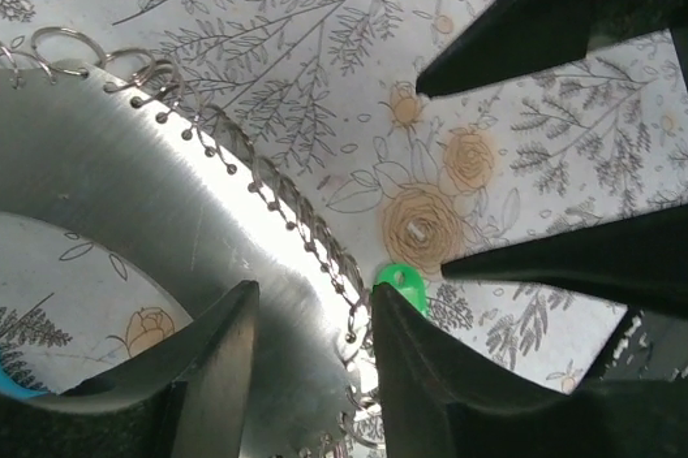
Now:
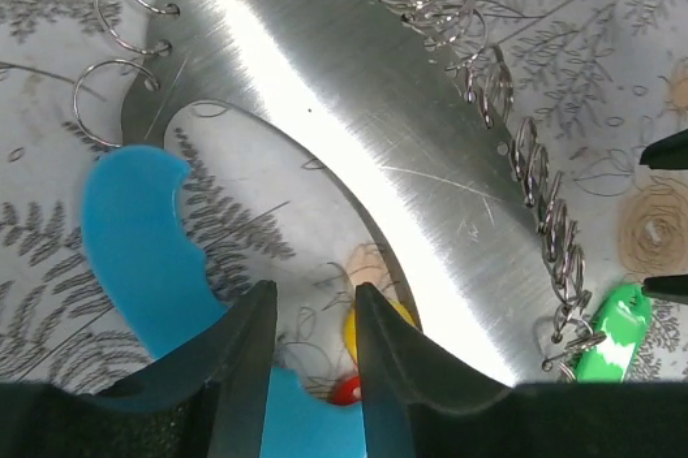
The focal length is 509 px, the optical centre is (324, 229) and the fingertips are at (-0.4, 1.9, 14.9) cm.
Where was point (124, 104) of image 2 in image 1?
out of view
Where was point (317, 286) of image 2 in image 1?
[101, 362]
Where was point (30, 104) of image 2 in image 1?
out of view
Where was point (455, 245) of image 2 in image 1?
[231, 280]
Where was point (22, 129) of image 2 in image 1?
out of view
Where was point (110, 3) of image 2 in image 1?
out of view
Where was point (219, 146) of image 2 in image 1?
out of view
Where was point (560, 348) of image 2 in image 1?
[356, 346]
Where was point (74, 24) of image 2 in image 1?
out of view
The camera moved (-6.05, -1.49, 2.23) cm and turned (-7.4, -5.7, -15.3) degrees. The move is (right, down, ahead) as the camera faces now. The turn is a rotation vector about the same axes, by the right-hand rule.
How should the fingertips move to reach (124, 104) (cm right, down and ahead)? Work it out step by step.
Match in image 1: out of view, so can't triangulate
Depth ~ 13.6 cm
Right of the camera = (x - centre x) * depth / focal length = (124 - 324) * 13.6 / 509 = -5.3 cm
Down from the camera = (y - centre y) * depth / focal length = (104 - 229) * 13.6 / 509 = -3.3 cm
From the fingertips = (right, down, depth) - fingertips = (-5.3, -3.3, 13.6) - (-0.4, 1.9, 14.9) = (-4.9, -5.2, -1.3) cm
Between the fingers? no
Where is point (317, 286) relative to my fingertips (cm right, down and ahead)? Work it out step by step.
Match in image 1: (101, 362)
Lens distortion: small
Corrected for the turn = (101, 362) rotated by (7.4, 5.7, 15.3) degrees = (145, 238)
Shift in x = 145 - 317 = -172 px
Pixels from centre = 145 - 324 = -179 px
Depth = (focal length * move right - pixels from centre * move ahead) / shift = (509 * (-6.05) - (-179) * 2.23) / (-172) = (-3079.45 - (-399.17)) / (-172) = -2680.28 / (-172) = 15.6 cm
Right of the camera = (x - centre x) * depth / focal length = (317 - 324) * 15.6 / 509 = -0.2 cm
Down from the camera = (y - centre y) * depth / focal length = (286 - 229) * 15.6 / 509 = 1.7 cm
From the fingertips = (right, down, depth) - fingertips = (-0.2, 1.7, 15.6) - (-0.4, 1.9, 14.9) = (0.2, -0.2, 0.7) cm
Between the fingers? yes
